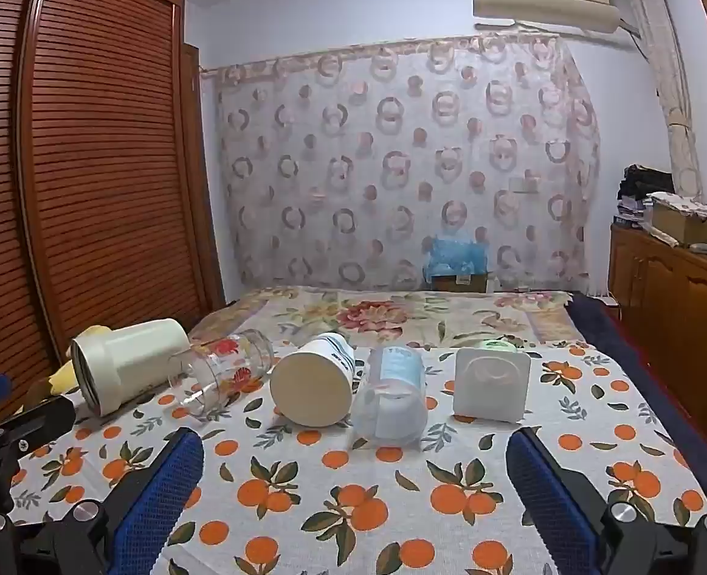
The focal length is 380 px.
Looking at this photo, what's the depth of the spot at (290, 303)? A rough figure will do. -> ~1.5 metres
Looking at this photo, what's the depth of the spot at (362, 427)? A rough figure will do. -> ~0.3 metres
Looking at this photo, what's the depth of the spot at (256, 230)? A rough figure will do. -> ~2.4 metres
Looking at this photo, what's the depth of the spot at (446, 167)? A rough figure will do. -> ~2.1 metres
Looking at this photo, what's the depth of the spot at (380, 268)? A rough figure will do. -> ~2.3 metres
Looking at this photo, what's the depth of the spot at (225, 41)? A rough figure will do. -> ~2.1 metres
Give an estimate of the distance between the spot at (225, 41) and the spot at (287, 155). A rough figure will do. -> ~1.0 metres
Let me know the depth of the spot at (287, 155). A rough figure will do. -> ~2.2 metres
